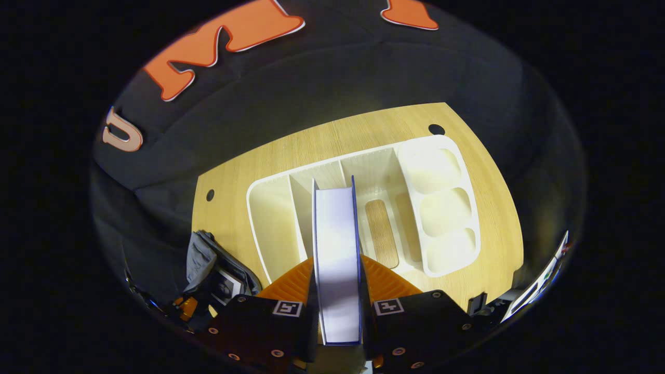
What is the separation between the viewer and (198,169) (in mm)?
562

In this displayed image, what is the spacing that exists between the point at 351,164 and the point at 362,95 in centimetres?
32.4

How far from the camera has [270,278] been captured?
0.240m

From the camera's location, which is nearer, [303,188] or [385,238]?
[303,188]

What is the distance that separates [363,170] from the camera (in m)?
0.269

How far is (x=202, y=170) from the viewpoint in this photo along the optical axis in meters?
0.583

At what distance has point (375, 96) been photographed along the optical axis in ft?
1.368

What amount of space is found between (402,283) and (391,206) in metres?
0.284

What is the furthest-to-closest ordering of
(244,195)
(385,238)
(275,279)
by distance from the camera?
(244,195)
(385,238)
(275,279)

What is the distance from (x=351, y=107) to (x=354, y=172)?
12.87 inches

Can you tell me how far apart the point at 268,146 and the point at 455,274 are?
0.727 metres

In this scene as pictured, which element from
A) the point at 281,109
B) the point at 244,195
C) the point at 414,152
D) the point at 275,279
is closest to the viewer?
the point at 414,152

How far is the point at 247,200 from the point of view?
10.28 inches

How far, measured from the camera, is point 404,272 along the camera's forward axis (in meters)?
0.296

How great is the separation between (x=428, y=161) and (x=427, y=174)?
0.024m

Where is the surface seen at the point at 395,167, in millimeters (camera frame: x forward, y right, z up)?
(246, 96, 43)

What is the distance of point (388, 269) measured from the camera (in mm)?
114

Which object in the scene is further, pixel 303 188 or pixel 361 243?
pixel 361 243

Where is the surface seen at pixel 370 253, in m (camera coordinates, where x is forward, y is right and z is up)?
(0.334, 0.078, -0.153)

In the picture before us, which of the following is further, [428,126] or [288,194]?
[428,126]

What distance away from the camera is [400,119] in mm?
463

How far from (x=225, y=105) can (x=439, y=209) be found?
54.5 centimetres

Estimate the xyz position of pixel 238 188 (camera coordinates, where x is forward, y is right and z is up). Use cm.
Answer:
(53.0, -34.6, 1.3)
